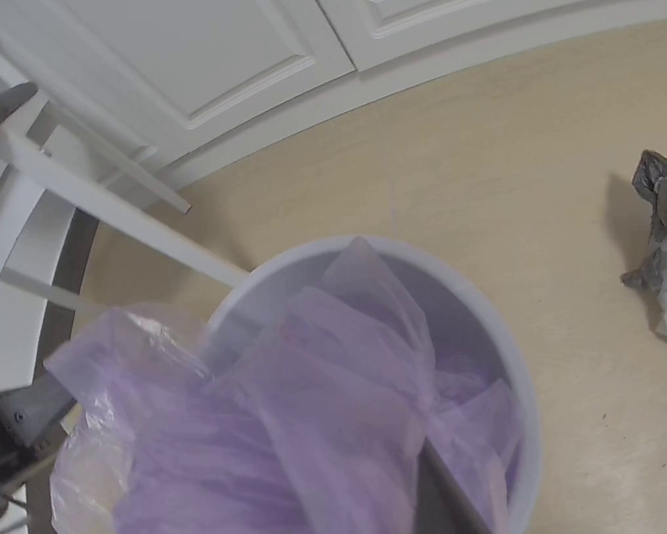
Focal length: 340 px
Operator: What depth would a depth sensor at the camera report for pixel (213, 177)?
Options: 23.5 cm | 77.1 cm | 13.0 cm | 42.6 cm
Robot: 77.1 cm
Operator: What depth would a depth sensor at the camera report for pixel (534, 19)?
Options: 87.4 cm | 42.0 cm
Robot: 42.0 cm
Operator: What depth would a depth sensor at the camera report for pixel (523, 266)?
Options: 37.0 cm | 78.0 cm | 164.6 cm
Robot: 37.0 cm
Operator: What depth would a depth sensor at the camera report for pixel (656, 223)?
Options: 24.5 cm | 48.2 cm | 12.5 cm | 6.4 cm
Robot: 24.5 cm
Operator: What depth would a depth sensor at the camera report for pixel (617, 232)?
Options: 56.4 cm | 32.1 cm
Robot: 32.1 cm
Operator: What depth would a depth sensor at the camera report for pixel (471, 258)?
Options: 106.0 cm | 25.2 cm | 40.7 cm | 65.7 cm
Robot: 40.7 cm
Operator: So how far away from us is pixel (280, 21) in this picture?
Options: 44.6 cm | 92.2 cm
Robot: 44.6 cm
